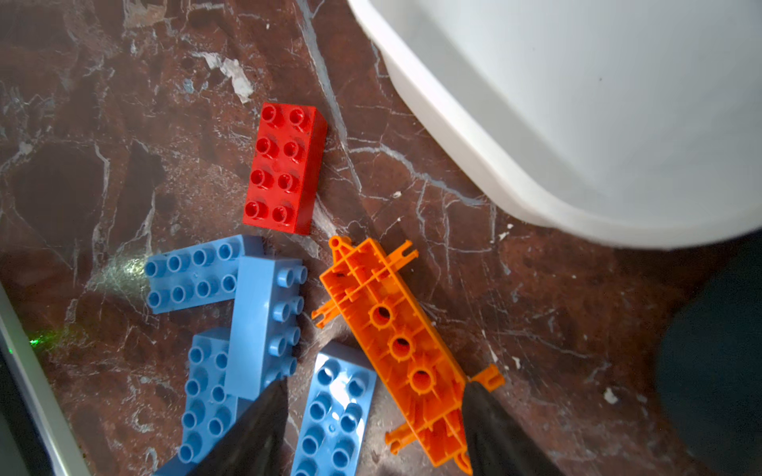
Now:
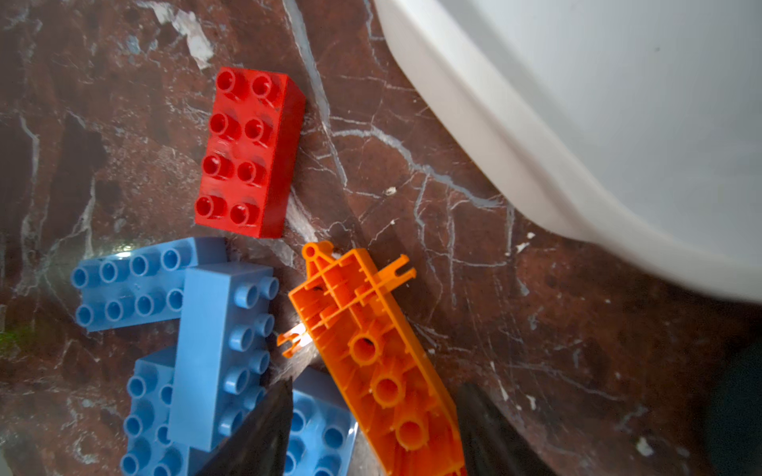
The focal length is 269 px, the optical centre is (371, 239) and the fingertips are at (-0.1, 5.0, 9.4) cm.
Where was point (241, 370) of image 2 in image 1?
[281, 338]
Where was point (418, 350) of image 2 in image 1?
[425, 316]
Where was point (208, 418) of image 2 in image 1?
[257, 375]
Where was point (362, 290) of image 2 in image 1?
[377, 270]
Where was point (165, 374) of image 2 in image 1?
[217, 345]
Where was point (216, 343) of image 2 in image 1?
[263, 314]
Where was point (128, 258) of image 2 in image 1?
[189, 252]
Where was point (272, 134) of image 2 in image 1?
[304, 153]
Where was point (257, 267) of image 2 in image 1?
[290, 258]
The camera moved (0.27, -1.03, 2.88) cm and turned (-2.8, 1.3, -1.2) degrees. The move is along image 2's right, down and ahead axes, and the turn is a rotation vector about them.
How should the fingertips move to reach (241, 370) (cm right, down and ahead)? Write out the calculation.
In image 1: (281, 338)
Lens distortion: small
Without the rotation = (281, 338) rotated by (2.8, -1.3, 1.2) degrees = (274, 322)
Shift in y = 322 - 370 = -48 px
Pixels from centre = 322 - 239 = 83 px
Depth = (focal length · move down - pixels from centre · move ahead) / shift = (269 · (-1.03) - 83 · 2.88) / (-48) = (-277.07 - 239.04) / (-48) = -516.11 / (-48) = 10.8 cm
Right of the camera ≈ -5.2 cm
Down from the camera ≈ 4.9 cm
Offset = (right, down, depth) - fingertips = (-5.2, 4.9, 10.8) - (-0.1, 5.0, 9.4) = (-5.1, -0.1, 1.4) cm
Between the fingers? no
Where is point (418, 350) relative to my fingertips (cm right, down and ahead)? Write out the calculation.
In image 1: (425, 316)
Lens distortion: small
Without the rotation = (425, 316) rotated by (2.8, -1.3, 1.2) degrees = (417, 303)
Shift in y = 303 - 350 = -47 px
Pixels from centre = 303 - 239 = 64 px
Depth = (focal length · move down - pixels from centre · move ahead) / shift = (269 · (-1.03) - 64 · 2.88) / (-47) = (-277.07 - 184.32) / (-47) = -461.39 / (-47) = 9.8 cm
Right of the camera ≈ 1.7 cm
Down from the camera ≈ 3.8 cm
Offset = (right, down, depth) - fingertips = (1.7, 3.8, 9.8) - (-0.1, 5.0, 9.4) = (1.8, -1.2, 0.4) cm
Between the fingers? maybe
